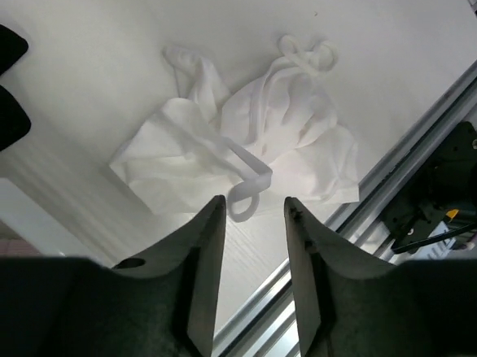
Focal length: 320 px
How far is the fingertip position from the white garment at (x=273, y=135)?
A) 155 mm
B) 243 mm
A

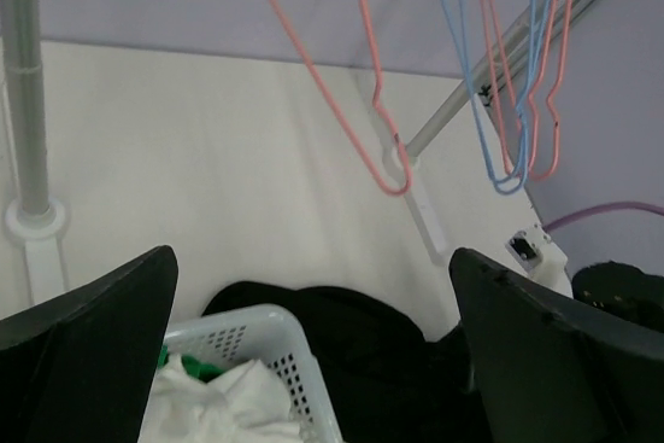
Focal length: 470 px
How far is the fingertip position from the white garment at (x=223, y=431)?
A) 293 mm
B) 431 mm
A

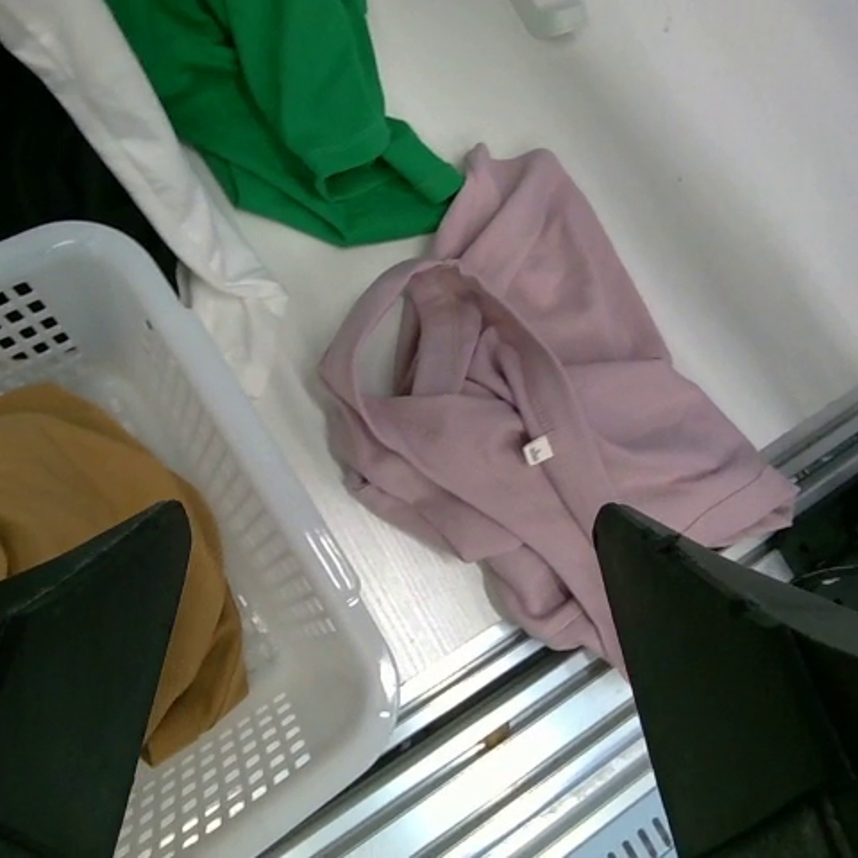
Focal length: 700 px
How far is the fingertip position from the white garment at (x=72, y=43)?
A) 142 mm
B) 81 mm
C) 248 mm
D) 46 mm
C

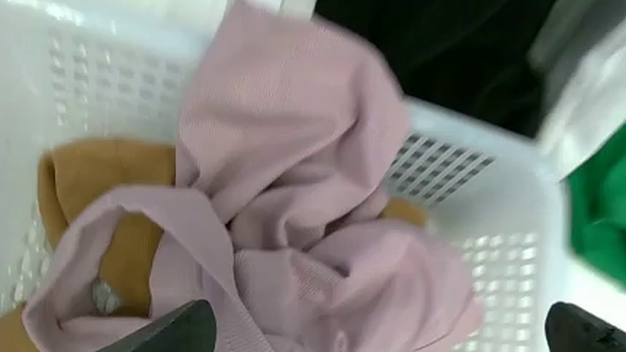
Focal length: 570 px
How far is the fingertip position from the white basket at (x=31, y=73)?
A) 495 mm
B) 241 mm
B

